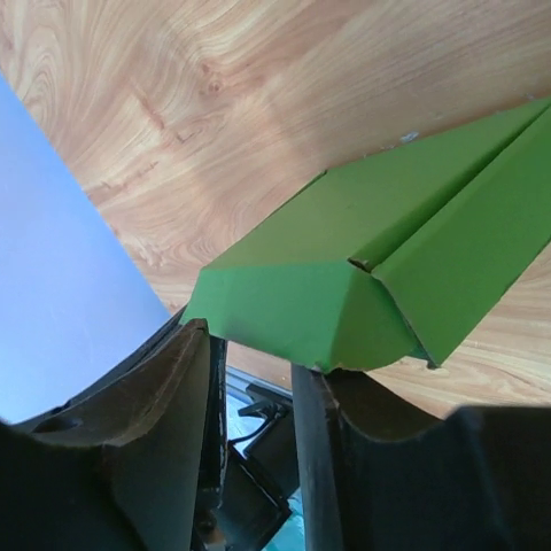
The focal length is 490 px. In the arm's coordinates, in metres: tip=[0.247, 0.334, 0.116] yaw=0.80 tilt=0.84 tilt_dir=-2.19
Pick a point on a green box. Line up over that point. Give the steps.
Green box: pixel (358, 284)
Where the gripper would land: (235, 329)
Error right in the picture ≈ 0.030 m
Error up in the picture ≈ 0.050 m
Picture right, in the arm's axes = (cos(yaw), sin(yaw)) = (cos(0.80), sin(0.80)) = (0.697, 0.717)
Picture up, in the arm's axes = (-sin(yaw), cos(yaw)) = (-0.717, 0.697)
Move = error right · picture right + error up · picture up = 0.030 · (0.697, 0.717) + 0.050 · (-0.717, 0.697) = (-0.015, 0.056) m
Goal = tip + move = (0.247, 0.334) + (-0.015, 0.056) = (0.232, 0.390) m
Distance to move = √((-0.015)² + 0.056²) = 0.058 m
Lined up to begin with (within 0.02 m)? 0.058 ≥ 0.02, so no
